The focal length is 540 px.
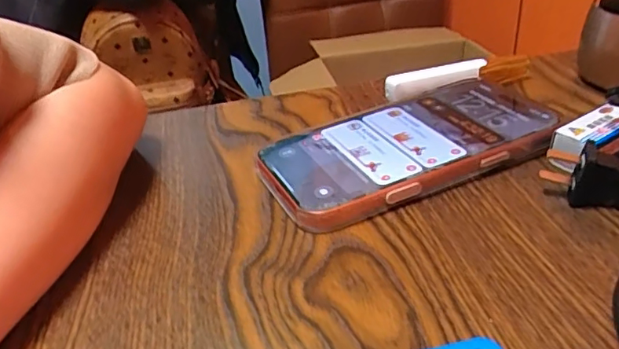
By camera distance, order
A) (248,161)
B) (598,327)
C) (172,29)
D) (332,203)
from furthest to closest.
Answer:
(172,29) → (248,161) → (332,203) → (598,327)

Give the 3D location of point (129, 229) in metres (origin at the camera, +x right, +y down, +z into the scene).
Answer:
(-0.090, 0.027, 0.267)

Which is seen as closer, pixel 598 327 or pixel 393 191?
pixel 598 327

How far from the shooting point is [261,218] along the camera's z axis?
269mm

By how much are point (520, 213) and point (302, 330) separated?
12.4 centimetres

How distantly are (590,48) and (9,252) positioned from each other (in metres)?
0.365

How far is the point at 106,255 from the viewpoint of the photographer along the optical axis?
0.251m

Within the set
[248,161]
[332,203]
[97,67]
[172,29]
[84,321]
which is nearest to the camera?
[84,321]

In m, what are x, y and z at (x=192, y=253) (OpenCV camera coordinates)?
(-0.054, 0.037, 0.249)

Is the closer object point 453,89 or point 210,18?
point 453,89

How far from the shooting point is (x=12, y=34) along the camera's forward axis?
250 millimetres

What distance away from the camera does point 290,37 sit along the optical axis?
3.974ft

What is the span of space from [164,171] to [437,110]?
168 mm

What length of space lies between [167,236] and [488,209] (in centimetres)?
15.6

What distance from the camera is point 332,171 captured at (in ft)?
0.907

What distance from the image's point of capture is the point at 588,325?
0.642ft

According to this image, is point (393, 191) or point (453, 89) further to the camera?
point (453, 89)

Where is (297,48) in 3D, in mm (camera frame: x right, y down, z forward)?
(-27, -284, 1210)

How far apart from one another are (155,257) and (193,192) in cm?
5.5

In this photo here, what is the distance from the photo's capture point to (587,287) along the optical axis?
8.38 inches

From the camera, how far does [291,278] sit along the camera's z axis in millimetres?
229

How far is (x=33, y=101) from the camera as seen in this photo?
246 millimetres

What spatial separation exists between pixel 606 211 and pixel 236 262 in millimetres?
173
